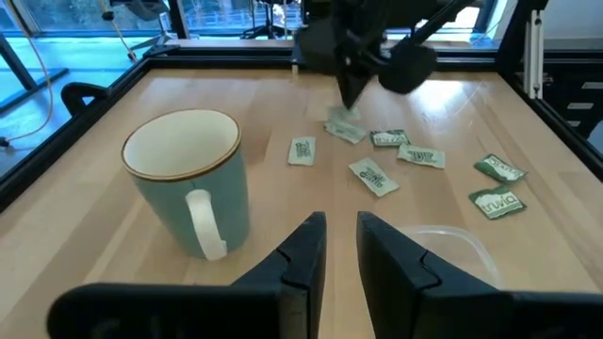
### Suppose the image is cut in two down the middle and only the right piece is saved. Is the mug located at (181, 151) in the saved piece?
no

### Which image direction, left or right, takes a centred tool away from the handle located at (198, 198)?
right

